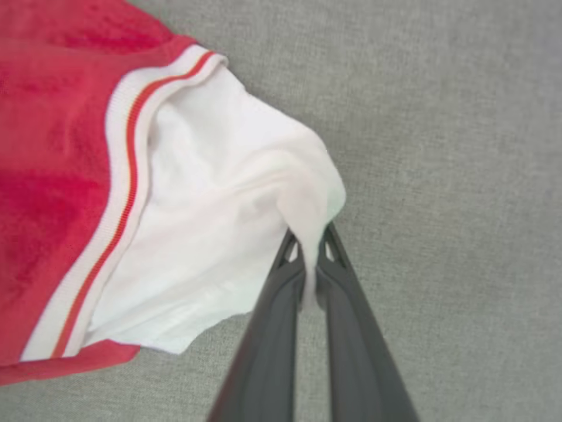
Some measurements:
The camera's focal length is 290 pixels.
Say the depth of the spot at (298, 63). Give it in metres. 0.140
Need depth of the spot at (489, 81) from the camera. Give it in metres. 0.146
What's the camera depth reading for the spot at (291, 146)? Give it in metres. 0.132
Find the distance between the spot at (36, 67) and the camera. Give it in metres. 0.136
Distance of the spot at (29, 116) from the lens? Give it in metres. 0.138
